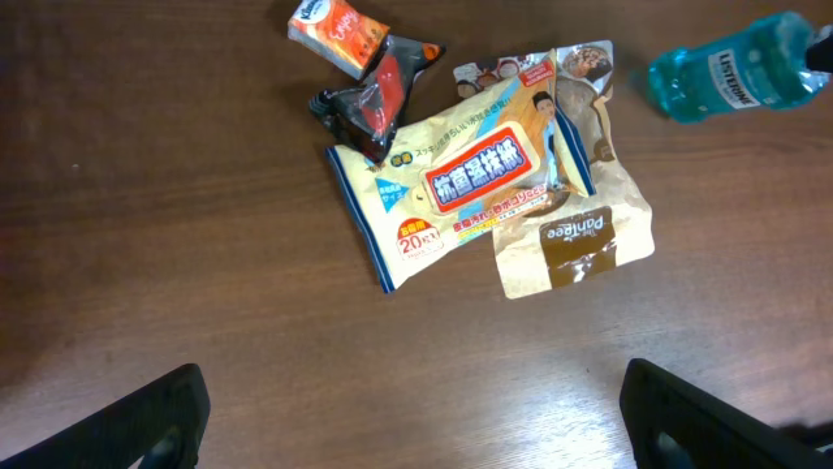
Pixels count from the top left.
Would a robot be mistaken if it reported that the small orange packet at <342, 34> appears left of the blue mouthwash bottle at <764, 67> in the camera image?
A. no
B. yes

A

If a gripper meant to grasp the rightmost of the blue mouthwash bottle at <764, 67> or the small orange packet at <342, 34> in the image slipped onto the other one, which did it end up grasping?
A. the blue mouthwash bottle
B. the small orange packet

B

